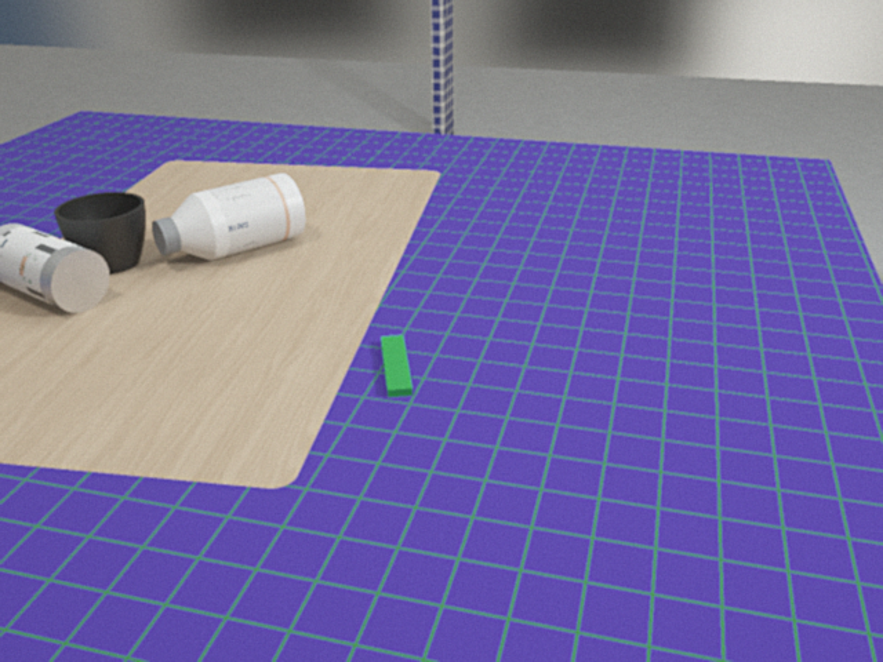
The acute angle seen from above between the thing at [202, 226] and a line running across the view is 37 degrees.
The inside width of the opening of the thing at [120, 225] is 6.6 cm.
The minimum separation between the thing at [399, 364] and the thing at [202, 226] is 19.1 cm.
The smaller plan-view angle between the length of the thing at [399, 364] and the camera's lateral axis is 83 degrees.
